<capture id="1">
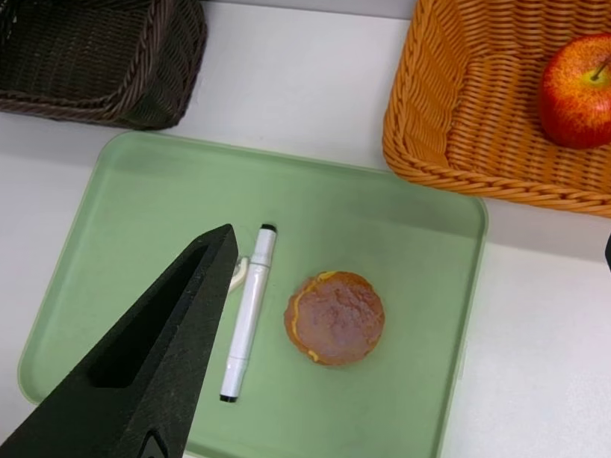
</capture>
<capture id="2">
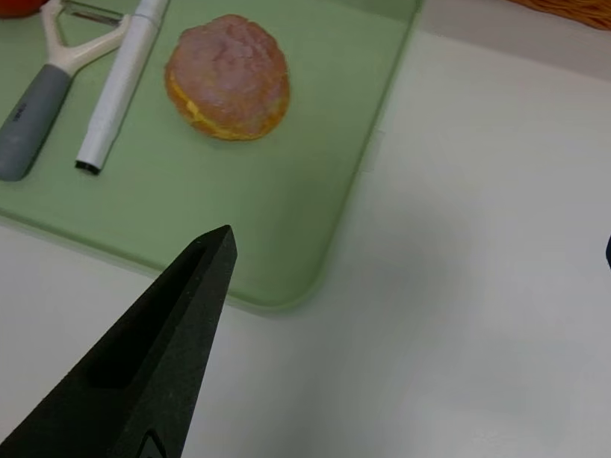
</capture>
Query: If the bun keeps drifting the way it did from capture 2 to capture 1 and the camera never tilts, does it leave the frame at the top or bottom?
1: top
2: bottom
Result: 2
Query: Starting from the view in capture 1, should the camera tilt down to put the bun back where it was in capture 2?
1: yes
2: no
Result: 1
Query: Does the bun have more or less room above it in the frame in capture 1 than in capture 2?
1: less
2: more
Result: 2
